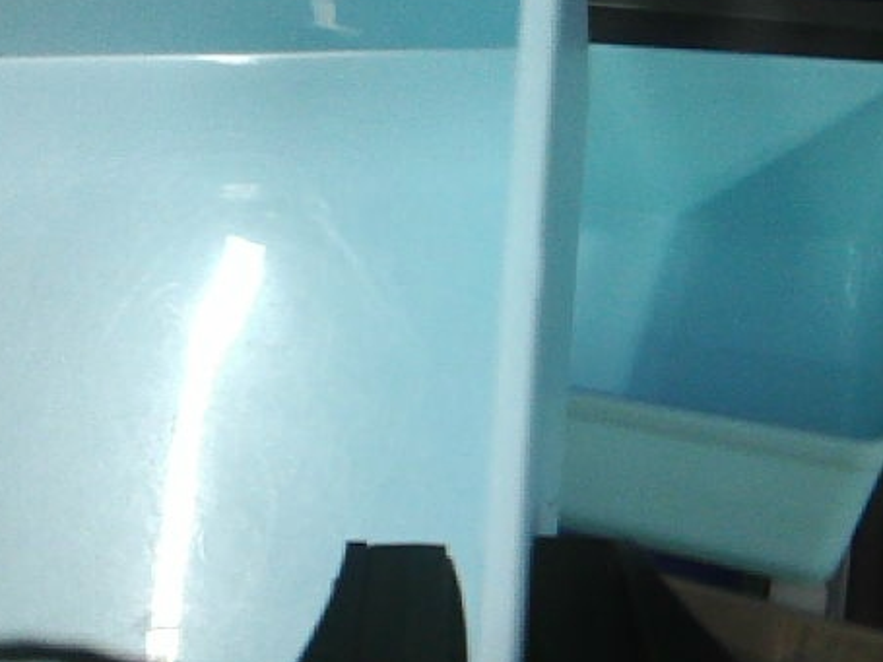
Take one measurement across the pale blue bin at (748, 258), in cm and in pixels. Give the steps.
Actual span ≈ 26.3 cm
Opposite edges: (730, 563), (761, 57)
Span in pixels = √((761 - 730)² + (563 - 57)²) = 507 px
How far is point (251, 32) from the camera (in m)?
0.225
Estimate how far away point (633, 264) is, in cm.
59.8
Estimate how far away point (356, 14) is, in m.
0.220
